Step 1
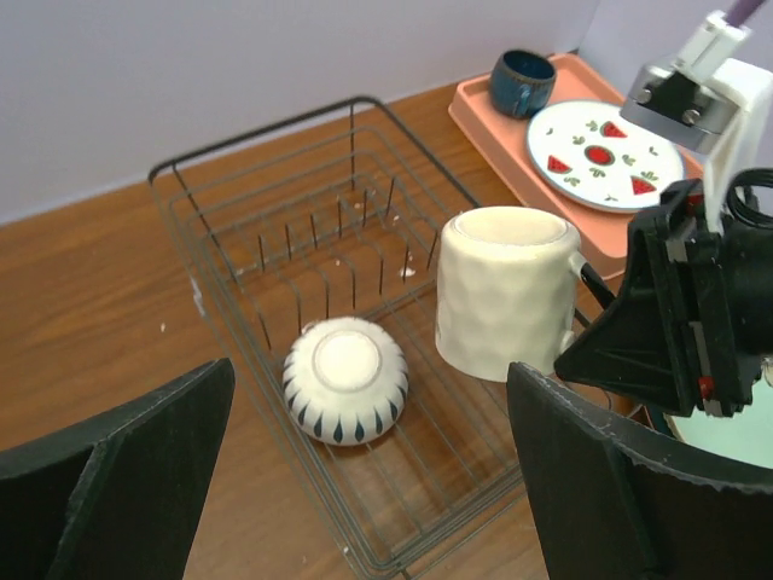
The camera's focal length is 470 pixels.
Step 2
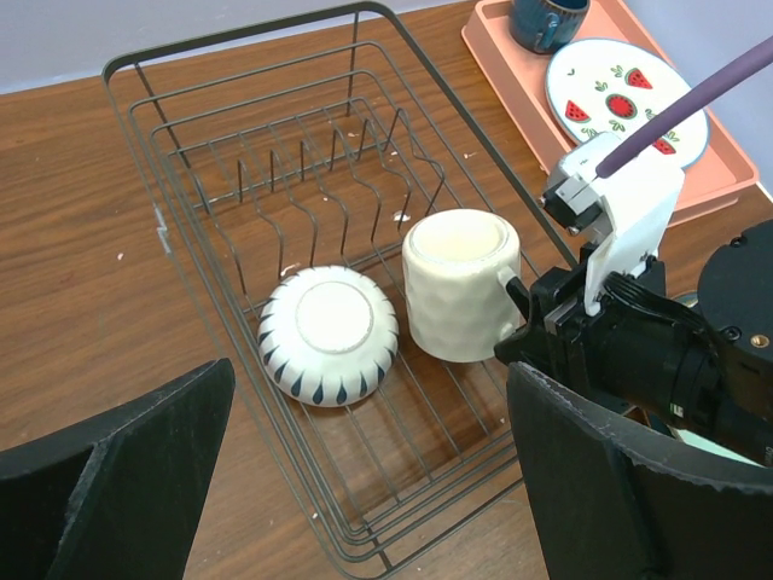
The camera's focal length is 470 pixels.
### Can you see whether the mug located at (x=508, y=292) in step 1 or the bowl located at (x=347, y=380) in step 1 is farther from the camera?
Looks like the bowl.

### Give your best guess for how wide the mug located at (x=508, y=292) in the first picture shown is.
roughly 8.2 cm

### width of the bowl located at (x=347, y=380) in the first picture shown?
It's about 10.3 cm across.

